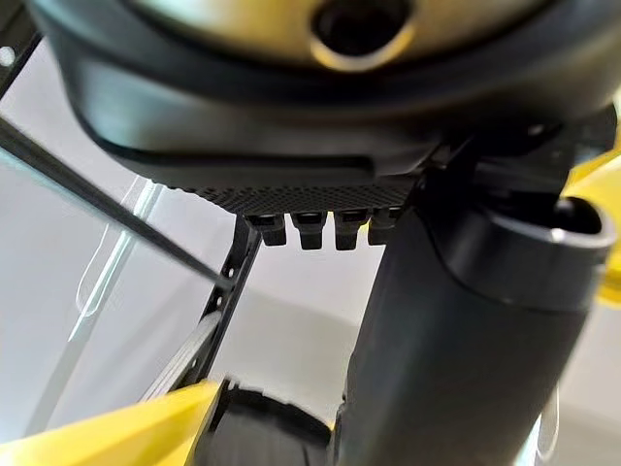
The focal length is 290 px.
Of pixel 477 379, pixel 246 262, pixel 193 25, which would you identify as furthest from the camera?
pixel 246 262

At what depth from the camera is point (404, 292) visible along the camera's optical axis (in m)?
0.07

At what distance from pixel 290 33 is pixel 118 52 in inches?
1.08

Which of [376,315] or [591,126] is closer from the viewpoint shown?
[591,126]

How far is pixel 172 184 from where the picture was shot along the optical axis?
0.231 feet

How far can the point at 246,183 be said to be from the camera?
0.07 m

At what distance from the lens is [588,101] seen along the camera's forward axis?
5.1 centimetres

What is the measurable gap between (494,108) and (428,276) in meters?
0.03

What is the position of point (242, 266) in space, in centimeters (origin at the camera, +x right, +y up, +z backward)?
(-15.1, -3.7, -53.3)

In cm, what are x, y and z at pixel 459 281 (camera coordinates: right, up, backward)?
(2.8, -0.7, -6.1)

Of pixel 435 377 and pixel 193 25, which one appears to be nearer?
pixel 193 25

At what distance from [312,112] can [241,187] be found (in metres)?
0.03

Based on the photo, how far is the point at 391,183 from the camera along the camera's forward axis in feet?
0.25

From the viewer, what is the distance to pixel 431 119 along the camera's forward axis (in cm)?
5.4

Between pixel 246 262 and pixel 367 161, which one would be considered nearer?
pixel 367 161

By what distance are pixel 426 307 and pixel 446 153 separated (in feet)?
0.11

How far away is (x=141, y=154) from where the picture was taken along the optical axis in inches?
2.44

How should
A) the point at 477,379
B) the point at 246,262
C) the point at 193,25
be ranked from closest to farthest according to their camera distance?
1. the point at 193,25
2. the point at 477,379
3. the point at 246,262

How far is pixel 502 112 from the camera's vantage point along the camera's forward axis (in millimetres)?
53

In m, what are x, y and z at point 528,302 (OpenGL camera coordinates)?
(0.040, -0.011, -0.058)

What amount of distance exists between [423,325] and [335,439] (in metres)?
0.07

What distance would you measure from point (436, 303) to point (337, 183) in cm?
3.5

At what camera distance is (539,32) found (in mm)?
45
